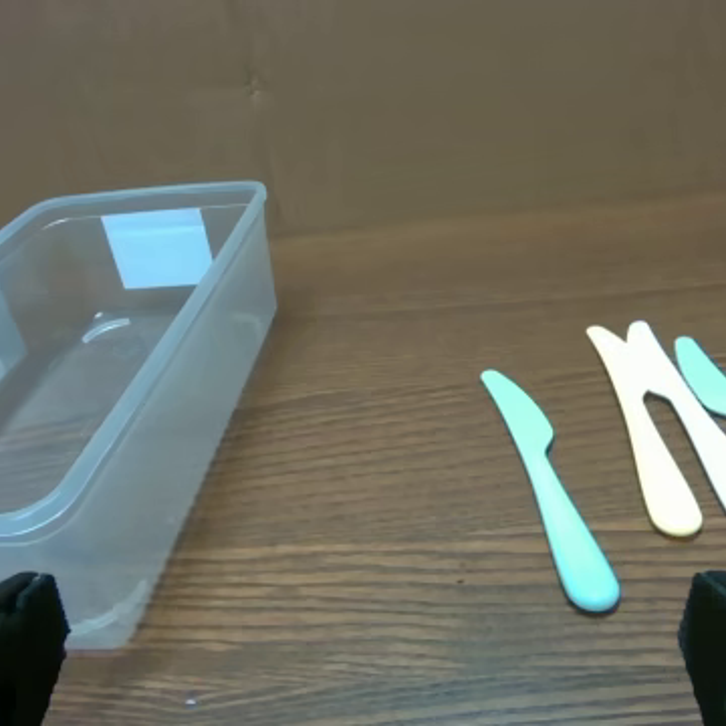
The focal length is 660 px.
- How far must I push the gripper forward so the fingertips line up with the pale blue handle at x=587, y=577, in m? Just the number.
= 0.144
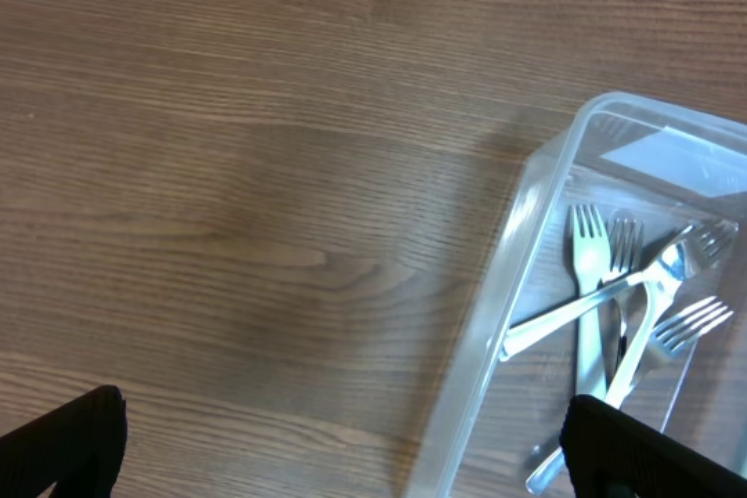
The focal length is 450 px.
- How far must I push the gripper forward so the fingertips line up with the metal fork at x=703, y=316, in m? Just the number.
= 0.200
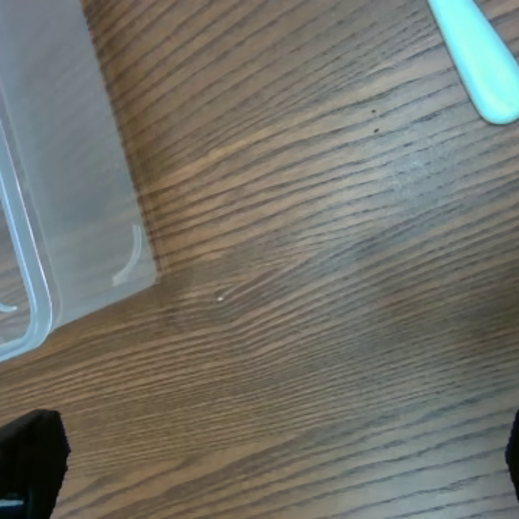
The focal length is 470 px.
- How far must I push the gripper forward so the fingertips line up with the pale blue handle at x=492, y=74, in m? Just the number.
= 0.144
